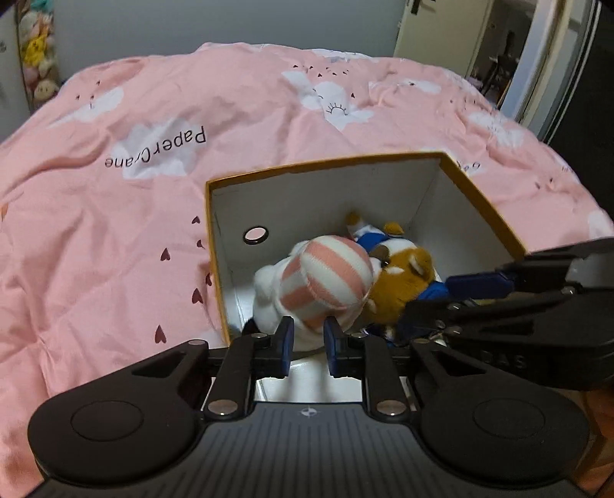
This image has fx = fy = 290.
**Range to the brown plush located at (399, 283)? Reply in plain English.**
The camera depth at the brown plush located at (399, 283) is 19.5 cm.

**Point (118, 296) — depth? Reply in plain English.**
Measured from the camera, point (118, 296) is 21.6 cm away.

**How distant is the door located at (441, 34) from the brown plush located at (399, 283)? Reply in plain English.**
Going straight from the brown plush located at (399, 283) to the door located at (441, 34) covers 228.1 cm.

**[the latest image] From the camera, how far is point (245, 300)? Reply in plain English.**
The distance from the camera to point (245, 300) is 26.0 cm.

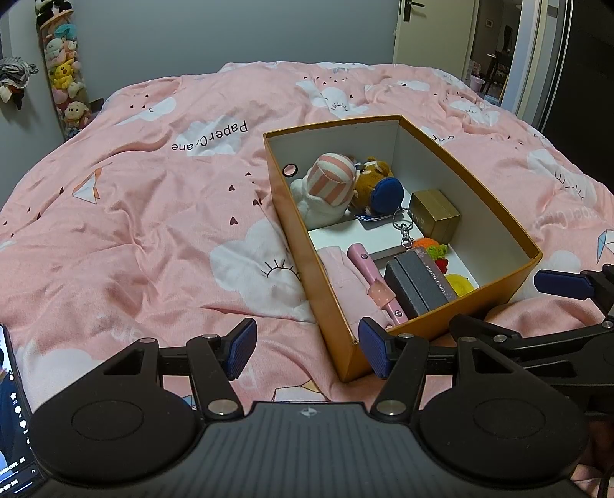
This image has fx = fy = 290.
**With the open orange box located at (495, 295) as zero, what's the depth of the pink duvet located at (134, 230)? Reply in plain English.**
The pink duvet located at (134, 230) is farther from the camera than the open orange box located at (495, 295) by 12.5 cm.

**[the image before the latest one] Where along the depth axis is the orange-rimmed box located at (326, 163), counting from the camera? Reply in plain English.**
The orange-rimmed box located at (326, 163) appears at a camera distance of 21.3 cm.

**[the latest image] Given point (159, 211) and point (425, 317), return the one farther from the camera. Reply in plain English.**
Between point (159, 211) and point (425, 317), the more distant from the lens is point (159, 211).

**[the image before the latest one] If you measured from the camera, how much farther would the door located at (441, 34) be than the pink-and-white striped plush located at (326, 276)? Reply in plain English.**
The additional distance from the camera to the door located at (441, 34), beyond the pink-and-white striped plush located at (326, 276), is 130.3 cm.

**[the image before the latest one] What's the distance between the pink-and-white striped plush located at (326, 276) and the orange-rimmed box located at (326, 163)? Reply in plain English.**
Taking depth into account, the pink-and-white striped plush located at (326, 276) and the orange-rimmed box located at (326, 163) are 9.7 cm apart.

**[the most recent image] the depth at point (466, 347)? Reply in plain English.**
Point (466, 347) sits 8.5 cm from the camera.

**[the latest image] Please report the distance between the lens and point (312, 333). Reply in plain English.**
From where the picture was taken, point (312, 333) is about 28.8 cm away.

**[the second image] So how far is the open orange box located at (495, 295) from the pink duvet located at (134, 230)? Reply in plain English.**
Measured in 3D, the distance from the open orange box located at (495, 295) to the pink duvet located at (134, 230) is 44.3 cm.

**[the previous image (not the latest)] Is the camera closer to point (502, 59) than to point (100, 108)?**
No.

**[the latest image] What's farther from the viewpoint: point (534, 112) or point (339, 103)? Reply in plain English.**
Of point (534, 112) and point (339, 103), the more remote from the camera is point (534, 112).

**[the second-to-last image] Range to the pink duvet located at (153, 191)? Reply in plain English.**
Seen from the camera, the pink duvet located at (153, 191) lies at a depth of 34.3 cm.

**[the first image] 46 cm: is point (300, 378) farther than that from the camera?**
No.

